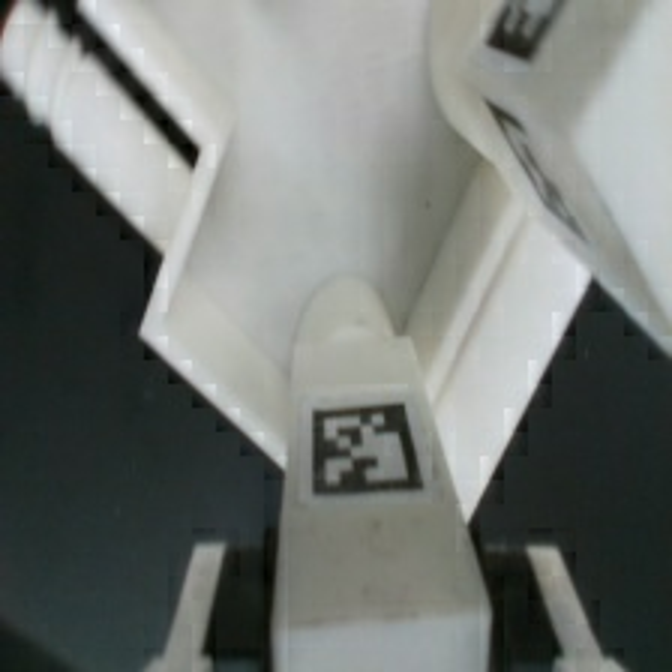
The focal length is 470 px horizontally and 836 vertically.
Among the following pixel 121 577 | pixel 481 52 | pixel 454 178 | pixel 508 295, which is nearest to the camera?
pixel 481 52

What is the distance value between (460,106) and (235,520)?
0.10 m

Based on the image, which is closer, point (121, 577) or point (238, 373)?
point (238, 373)

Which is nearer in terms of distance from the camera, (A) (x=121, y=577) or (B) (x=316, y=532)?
(B) (x=316, y=532)

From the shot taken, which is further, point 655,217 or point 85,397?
point 85,397

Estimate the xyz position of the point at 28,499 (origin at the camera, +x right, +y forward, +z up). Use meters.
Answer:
(-0.102, 0.155, -0.031)

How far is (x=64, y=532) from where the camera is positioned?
159mm

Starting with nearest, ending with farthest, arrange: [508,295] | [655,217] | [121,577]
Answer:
[655,217] → [508,295] → [121,577]

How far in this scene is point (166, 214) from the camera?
123 mm

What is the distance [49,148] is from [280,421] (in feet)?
0.26

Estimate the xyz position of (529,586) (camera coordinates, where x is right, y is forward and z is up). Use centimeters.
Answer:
(3.0, 7.5, -2.3)

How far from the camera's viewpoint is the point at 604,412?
16.7 centimetres

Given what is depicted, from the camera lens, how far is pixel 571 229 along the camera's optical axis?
8.4 centimetres

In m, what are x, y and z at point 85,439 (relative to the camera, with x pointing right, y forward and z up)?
(-0.082, 0.153, -0.020)

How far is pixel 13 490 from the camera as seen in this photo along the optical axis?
154 mm

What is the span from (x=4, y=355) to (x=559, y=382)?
0.18m

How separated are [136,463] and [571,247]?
0.13 meters

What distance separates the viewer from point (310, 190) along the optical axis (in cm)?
14.0

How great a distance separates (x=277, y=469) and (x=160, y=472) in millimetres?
38

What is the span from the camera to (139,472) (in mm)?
157

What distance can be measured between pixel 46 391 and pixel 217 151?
0.08 m

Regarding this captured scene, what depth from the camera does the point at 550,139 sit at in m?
0.06

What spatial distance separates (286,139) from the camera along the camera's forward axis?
5.39 inches
